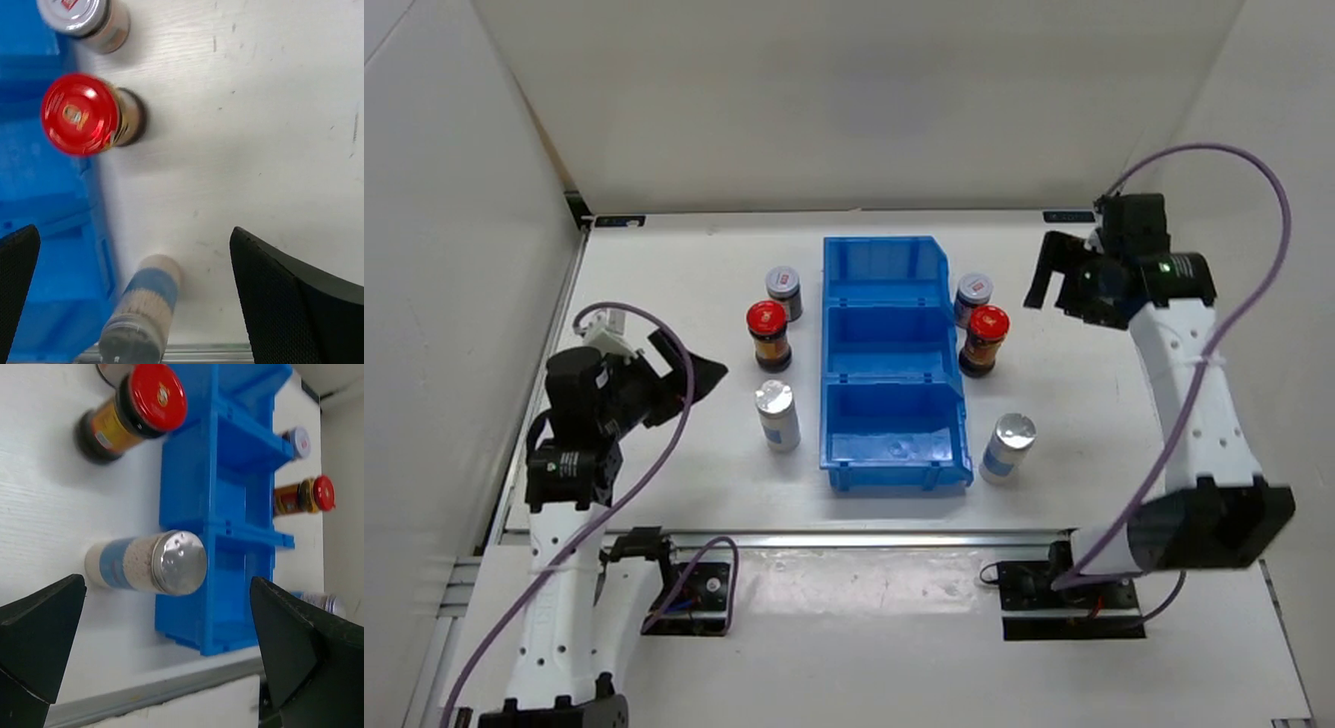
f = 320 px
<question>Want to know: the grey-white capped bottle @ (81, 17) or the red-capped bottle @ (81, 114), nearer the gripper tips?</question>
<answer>the red-capped bottle</answer>
